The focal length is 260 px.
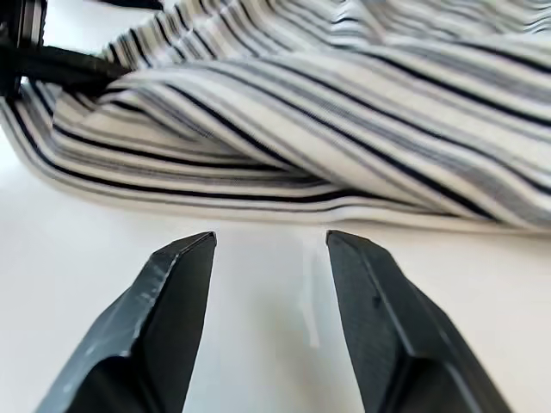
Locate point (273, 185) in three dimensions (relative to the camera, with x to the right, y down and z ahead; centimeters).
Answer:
(-0.1, -1.9, 13.7)

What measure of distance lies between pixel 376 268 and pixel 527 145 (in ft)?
0.35

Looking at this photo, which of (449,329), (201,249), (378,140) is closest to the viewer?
(449,329)

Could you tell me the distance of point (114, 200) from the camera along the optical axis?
14.7cm

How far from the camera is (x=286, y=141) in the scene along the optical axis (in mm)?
122

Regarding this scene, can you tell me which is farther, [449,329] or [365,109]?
[365,109]

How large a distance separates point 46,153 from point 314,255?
165mm

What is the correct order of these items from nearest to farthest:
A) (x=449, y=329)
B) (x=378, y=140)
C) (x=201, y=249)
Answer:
1. (x=449, y=329)
2. (x=201, y=249)
3. (x=378, y=140)

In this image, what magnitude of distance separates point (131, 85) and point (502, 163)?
7.21 inches

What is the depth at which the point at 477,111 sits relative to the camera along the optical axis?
131mm

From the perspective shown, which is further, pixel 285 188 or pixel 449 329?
pixel 285 188

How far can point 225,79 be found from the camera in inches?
5.16

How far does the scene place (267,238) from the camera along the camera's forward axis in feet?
0.42

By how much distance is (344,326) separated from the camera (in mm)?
82

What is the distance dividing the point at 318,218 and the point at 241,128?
0.06m

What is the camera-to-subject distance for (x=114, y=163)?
14.8cm

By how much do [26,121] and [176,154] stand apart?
0.332ft

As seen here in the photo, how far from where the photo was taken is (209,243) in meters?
0.09

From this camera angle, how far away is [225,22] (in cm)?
19.3

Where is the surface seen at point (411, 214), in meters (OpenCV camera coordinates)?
(0.062, -0.003, 0.119)

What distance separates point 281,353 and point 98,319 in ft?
0.22

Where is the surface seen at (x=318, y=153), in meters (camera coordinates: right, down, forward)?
(0.020, -0.031, 0.121)

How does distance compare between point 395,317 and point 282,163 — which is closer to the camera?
point 395,317
